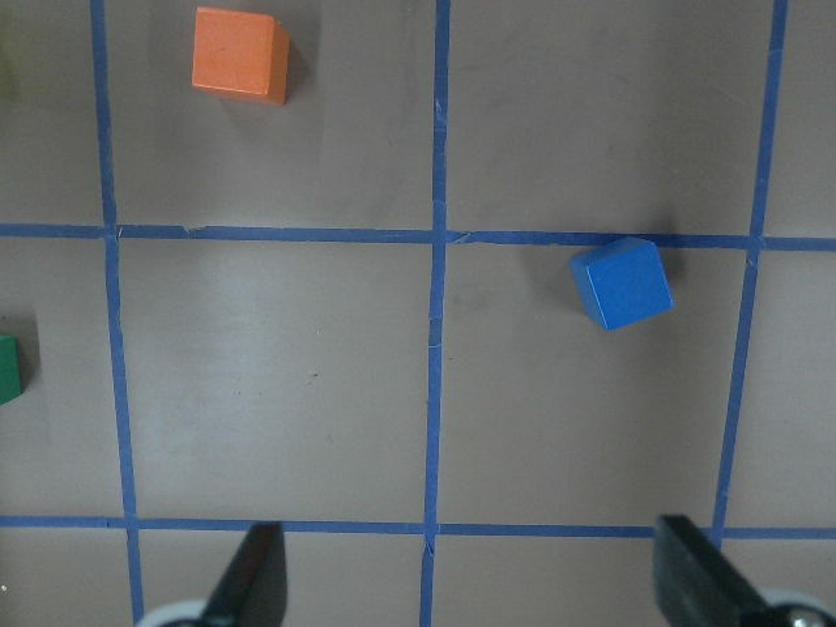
Q1. whats the distance to the green block from the gripper fingers
Measure in m. Return JSON.
A1. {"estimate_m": 0.445}

